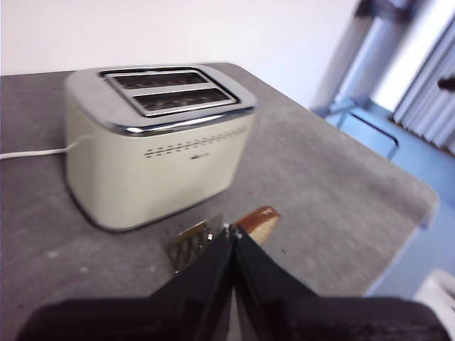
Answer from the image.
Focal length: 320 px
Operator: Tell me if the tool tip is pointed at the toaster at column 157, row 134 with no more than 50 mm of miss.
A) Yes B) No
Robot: B
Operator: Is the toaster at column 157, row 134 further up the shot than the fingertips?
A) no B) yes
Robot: B
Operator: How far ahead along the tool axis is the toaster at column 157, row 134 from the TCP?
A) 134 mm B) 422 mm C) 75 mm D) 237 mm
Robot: D
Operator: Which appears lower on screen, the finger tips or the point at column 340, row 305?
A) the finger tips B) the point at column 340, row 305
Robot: B
